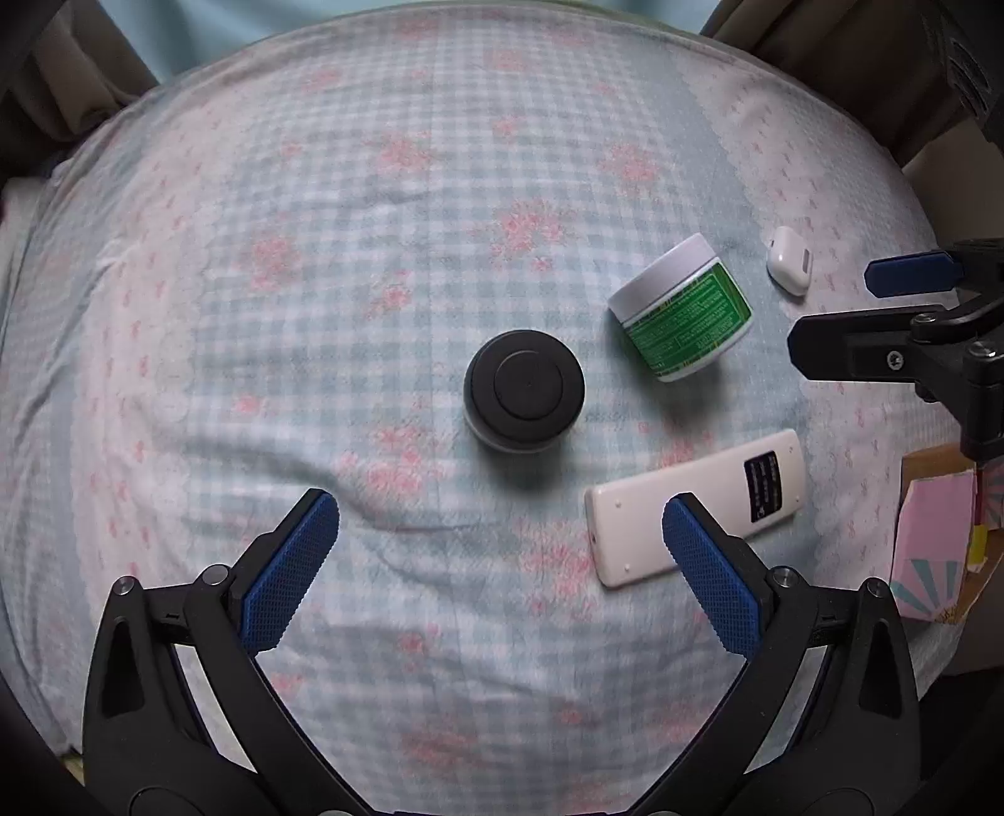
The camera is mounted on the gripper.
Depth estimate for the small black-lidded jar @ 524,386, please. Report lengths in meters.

approximately 0.163 meters

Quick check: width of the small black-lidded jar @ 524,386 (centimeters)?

approximately 5.2 centimeters

